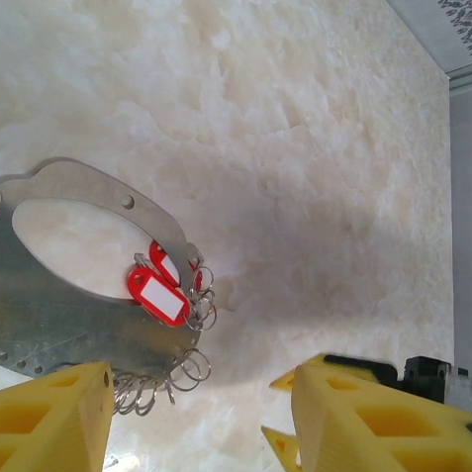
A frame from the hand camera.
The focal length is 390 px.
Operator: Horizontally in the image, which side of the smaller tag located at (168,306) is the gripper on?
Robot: right
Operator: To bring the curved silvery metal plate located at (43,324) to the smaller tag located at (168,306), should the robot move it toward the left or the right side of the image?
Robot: right
